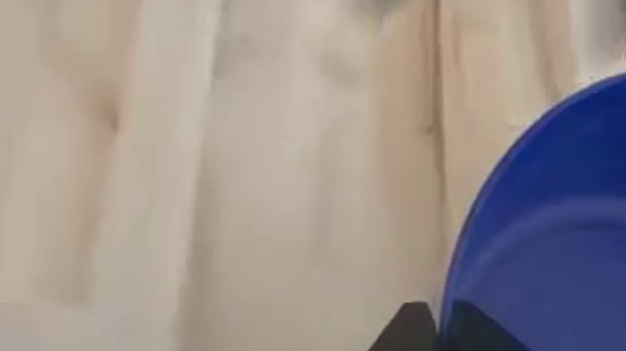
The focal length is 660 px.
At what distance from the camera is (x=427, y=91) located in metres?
0.402

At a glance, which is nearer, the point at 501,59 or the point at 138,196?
the point at 138,196

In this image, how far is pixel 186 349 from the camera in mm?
321

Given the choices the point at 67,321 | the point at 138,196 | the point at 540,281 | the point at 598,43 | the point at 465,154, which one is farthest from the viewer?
the point at 598,43

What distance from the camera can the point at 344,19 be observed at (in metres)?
0.419

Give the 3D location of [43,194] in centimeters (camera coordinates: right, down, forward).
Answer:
(-13.7, 1.1, 34.8)

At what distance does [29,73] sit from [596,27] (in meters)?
0.360

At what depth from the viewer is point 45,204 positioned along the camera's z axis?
13.60 inches

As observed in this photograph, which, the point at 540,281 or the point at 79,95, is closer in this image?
the point at 540,281

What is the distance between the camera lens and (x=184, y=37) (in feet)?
1.311

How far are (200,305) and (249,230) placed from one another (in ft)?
0.154

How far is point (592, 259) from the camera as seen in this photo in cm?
13.7

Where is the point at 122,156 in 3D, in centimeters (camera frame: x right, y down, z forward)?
(-10.1, -1.0, 36.2)

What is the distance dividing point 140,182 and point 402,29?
0.621 ft

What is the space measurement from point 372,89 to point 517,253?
0.897 ft

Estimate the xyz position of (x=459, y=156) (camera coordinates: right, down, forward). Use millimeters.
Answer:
(88, -11, 384)

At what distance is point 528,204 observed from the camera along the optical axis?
0.436 ft

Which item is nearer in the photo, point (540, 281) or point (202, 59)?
point (540, 281)

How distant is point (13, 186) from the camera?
0.348 meters

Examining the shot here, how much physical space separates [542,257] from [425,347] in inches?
2.46

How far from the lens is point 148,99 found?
1.242 ft

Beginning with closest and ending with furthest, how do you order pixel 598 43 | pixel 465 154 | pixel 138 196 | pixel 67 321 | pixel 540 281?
pixel 540 281 < pixel 67 321 < pixel 138 196 < pixel 465 154 < pixel 598 43

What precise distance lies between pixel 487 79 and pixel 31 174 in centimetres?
27.0
